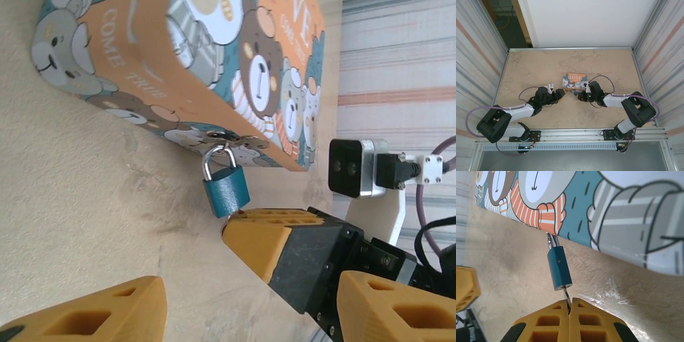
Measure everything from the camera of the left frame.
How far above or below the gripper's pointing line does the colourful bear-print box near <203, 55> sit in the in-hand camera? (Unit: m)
Up by 0.062 metres

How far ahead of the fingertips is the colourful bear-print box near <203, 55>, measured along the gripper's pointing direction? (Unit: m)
0.044 metres

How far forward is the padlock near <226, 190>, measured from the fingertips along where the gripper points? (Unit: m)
0.090 metres

